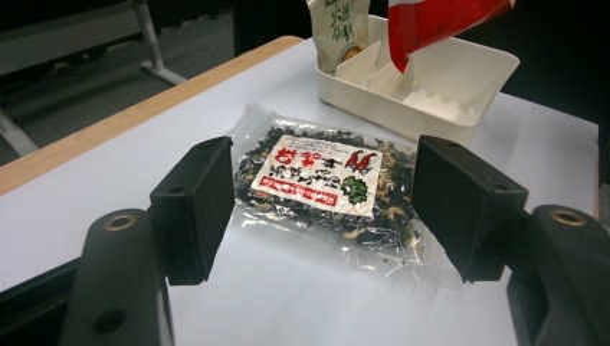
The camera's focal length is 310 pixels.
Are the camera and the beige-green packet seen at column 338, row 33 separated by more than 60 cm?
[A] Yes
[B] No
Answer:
B
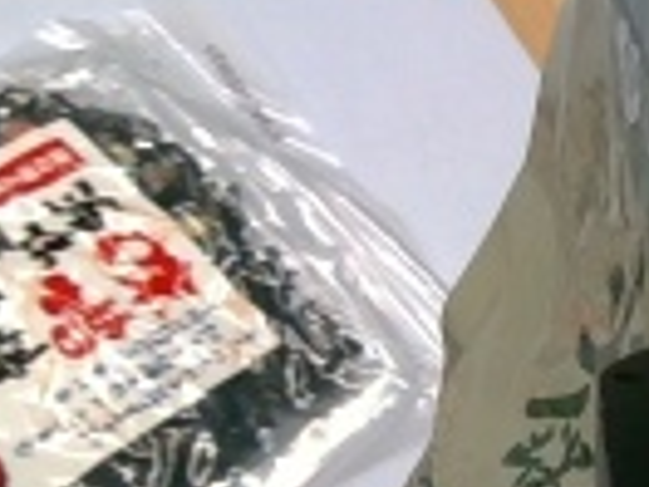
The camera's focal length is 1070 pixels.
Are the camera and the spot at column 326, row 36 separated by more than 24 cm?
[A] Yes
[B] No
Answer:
A
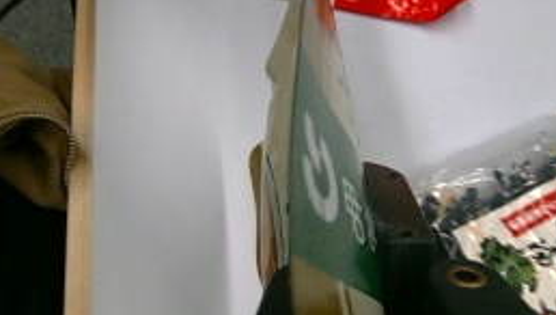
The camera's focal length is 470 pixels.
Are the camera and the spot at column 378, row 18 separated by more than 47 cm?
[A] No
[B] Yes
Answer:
A
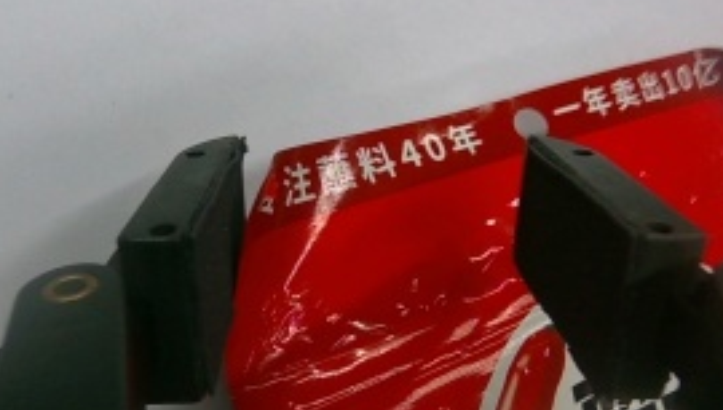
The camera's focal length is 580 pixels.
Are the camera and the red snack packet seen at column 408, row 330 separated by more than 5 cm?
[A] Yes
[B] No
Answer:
A
